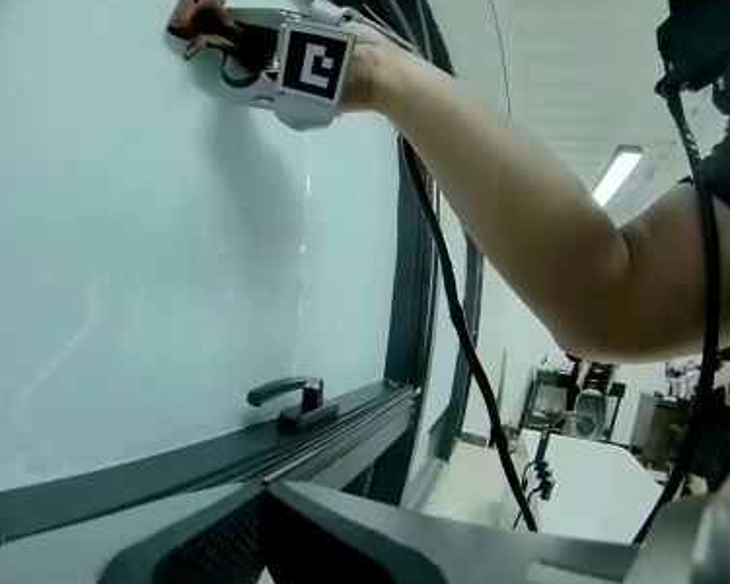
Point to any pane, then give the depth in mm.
[92, 220], 156 millimeters

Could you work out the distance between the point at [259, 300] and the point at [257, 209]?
Approximately 108 millimeters.

